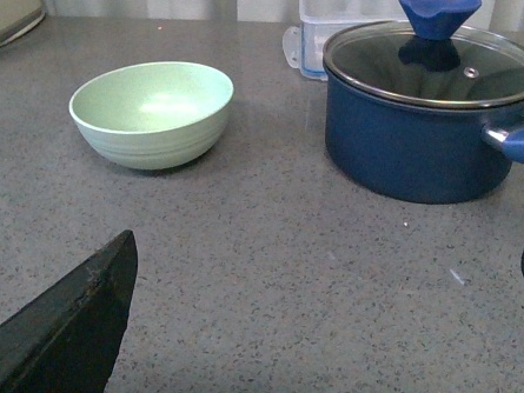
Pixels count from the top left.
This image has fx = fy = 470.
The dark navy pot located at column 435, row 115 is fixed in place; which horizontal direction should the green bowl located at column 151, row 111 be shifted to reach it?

Right

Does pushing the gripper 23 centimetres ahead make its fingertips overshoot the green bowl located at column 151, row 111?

No

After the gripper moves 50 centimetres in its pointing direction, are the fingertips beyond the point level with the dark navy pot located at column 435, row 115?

Yes

